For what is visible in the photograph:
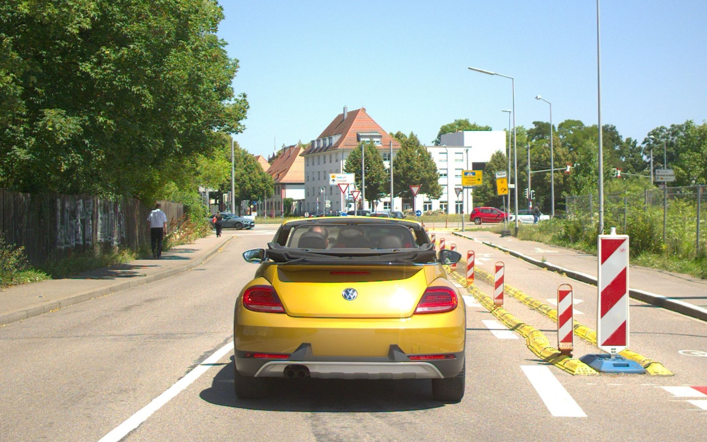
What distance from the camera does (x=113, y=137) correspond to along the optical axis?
93.3ft

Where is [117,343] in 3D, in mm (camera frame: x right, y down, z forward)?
(-2799, 1443, 15643)

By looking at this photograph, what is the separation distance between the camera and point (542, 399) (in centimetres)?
1083

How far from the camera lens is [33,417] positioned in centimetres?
979

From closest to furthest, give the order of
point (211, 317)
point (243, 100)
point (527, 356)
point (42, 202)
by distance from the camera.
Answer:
1. point (527, 356)
2. point (211, 317)
3. point (42, 202)
4. point (243, 100)

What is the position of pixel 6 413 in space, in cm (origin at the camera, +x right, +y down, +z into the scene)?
(-268, 148, 1017)

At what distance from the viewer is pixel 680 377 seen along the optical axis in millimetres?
12102

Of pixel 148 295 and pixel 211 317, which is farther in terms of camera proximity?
pixel 148 295

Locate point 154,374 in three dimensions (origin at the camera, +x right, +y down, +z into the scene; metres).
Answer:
(-1.85, 1.42, 12.27)

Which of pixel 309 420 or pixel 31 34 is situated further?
pixel 31 34

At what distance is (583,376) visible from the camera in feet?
39.4

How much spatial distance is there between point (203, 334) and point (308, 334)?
7.61m

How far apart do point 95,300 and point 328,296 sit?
1524 cm

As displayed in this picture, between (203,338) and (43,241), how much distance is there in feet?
52.4

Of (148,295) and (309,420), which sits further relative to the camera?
(148,295)

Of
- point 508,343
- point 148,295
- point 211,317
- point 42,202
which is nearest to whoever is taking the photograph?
point 508,343

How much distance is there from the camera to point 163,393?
10.9 meters

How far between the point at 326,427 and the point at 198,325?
30.0ft

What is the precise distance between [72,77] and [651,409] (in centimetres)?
2329

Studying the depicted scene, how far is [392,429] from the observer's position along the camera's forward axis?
928 centimetres

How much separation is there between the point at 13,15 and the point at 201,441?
771 inches

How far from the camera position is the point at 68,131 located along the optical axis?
2681cm

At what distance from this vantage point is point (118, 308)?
72.2 ft
